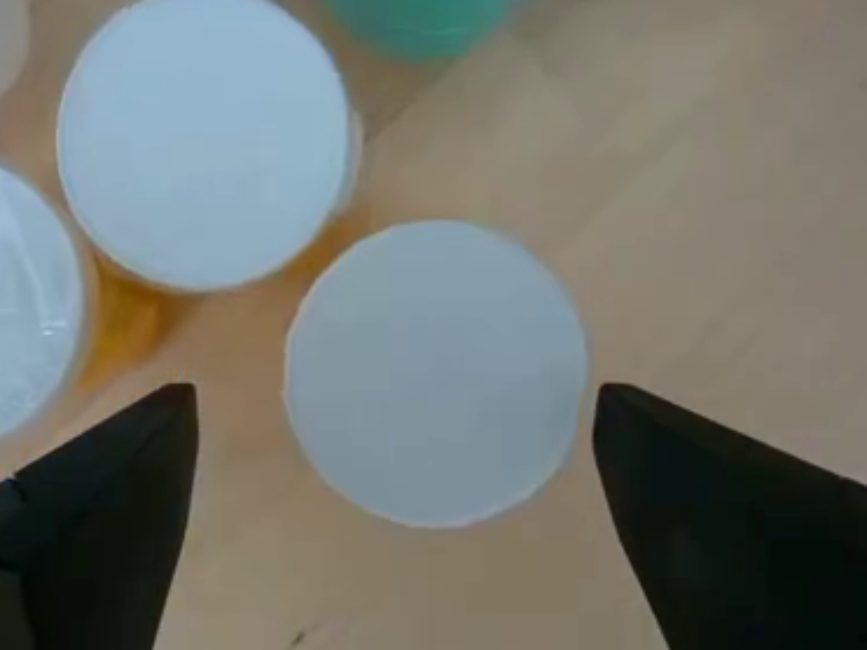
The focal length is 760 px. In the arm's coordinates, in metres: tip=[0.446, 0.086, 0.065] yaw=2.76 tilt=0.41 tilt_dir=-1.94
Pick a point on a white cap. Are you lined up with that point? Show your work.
White cap: at (438, 337)
Spot straight below the gripper: (391, 424)
Gap right in the image ≈ 0.007 m
Gap up in the image ≈ 0.012 m
Image right, in the arm's axes = (cos(yaw), sin(yaw)) = (cos(2.76), sin(2.76)) = (-0.928, 0.372)
Image up, in the arm's axes = (-sin(yaw), cos(yaw)) = (-0.372, -0.928)
Move = gap right · image right + gap up · image up = 0.007 · (-0.928, 0.372) + 0.012 · (-0.372, -0.928) = (-0.011, -0.009) m
Goal = tip + move = (0.446, 0.086) + (-0.011, -0.009) = (0.435, 0.077) m
Length of the move = √((-0.011)² + (-0.009)²) = 0.014 m
Lined up (within 0.02 m)? 0.014 < 0.02, so yes
